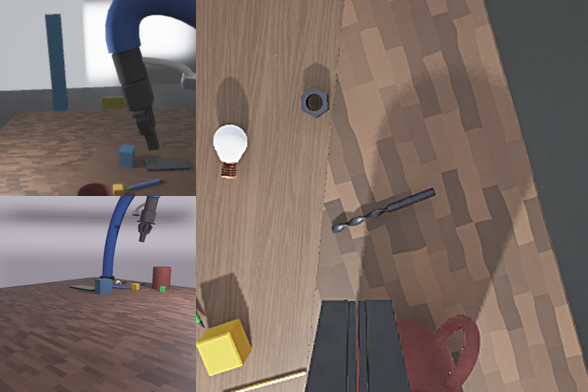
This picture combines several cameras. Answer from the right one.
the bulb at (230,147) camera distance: 0.33 m
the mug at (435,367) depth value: 0.31 m
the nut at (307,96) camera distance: 0.34 m
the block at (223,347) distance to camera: 0.35 m
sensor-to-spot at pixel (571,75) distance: 1.05 m
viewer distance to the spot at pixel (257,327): 0.37 m
